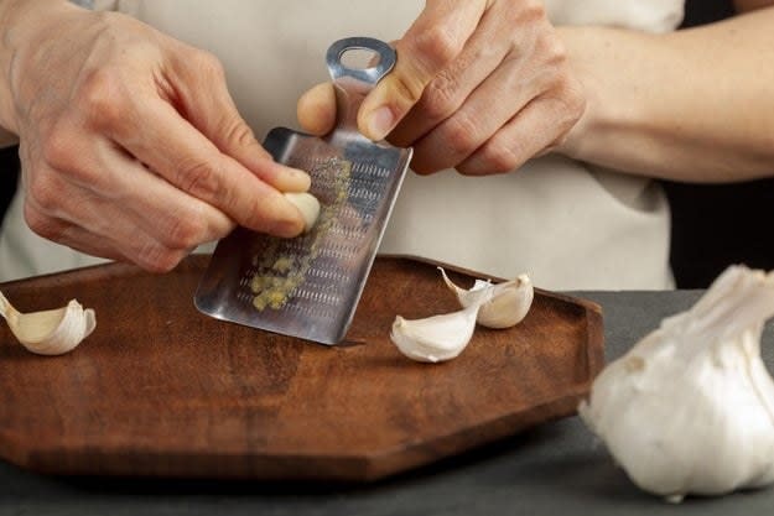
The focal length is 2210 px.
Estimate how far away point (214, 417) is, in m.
0.805
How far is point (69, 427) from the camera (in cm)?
79.8
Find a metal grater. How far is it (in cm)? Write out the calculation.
Pixel: (338, 233)
Edge pixels: (266, 329), (393, 50)
Apparent size = √((393 - 266)² + (329 - 50)²) = 307 px
Physical size ≈ 12.5 cm
Distance from the camera = focal length · physical size / apparent size = 2210 · 12.5 / 307 = 90.0 cm
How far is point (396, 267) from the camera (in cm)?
99.8
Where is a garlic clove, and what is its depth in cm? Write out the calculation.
Pixel: (437, 333)
Edge pixels: (398, 348), (488, 298)
Apparent size = √((488 - 398)² + (348 - 298)²) = 103 px
Physical size ≈ 4.0 cm
Distance from the camera = focal length · physical size / apparent size = 2210 · 4.0 / 103 = 85.8 cm
